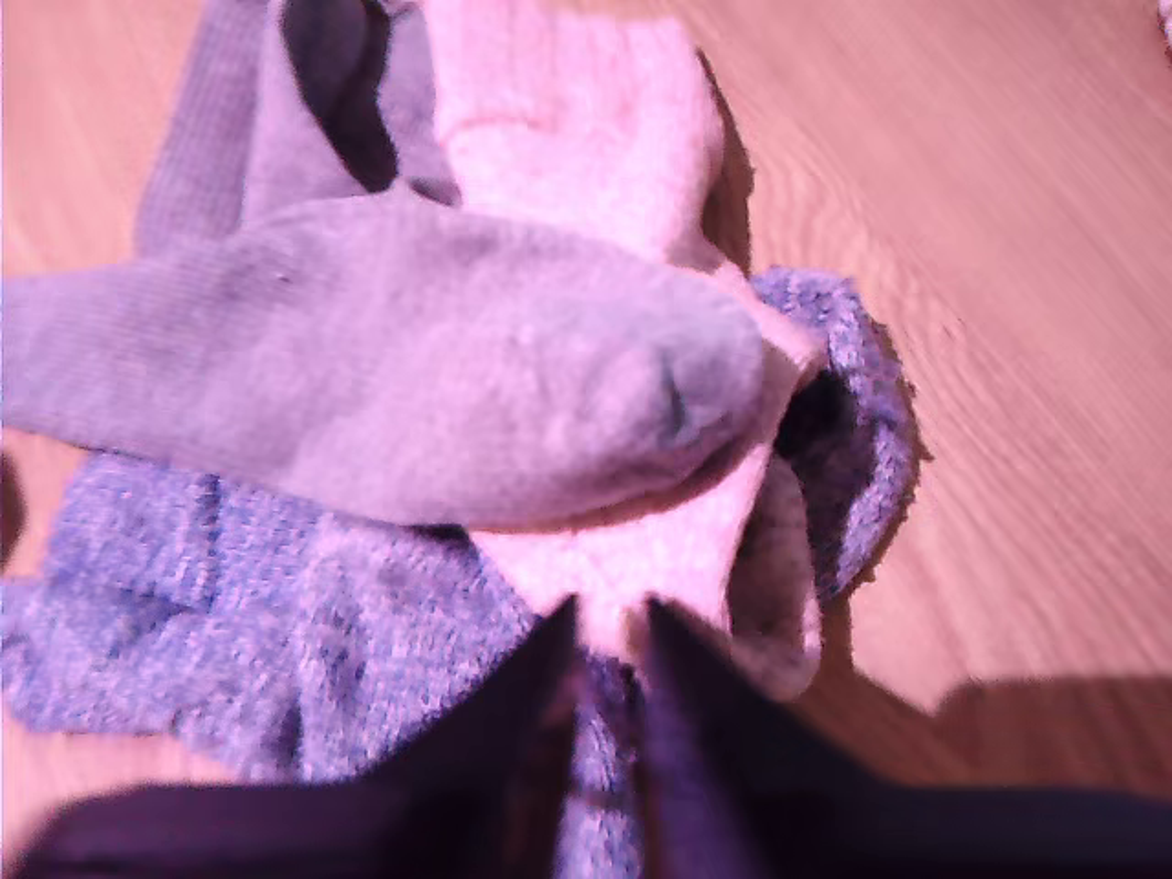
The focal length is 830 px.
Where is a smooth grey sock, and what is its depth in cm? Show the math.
Location: (400, 358)
Edges: (339, 509), (417, 197)
Apparent span = sqrt((417 - 339)^2 + (509 - 197)^2) = 322 px
Actual span: about 7.1 cm
Depth = focal length * actual span / apparent span = 830 * 7.1 / 322 = 18.3 cm
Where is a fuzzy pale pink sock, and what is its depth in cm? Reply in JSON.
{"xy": [579, 119], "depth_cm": 21.5}
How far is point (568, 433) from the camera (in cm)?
12.9
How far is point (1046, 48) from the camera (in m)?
0.218
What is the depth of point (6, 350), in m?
0.204
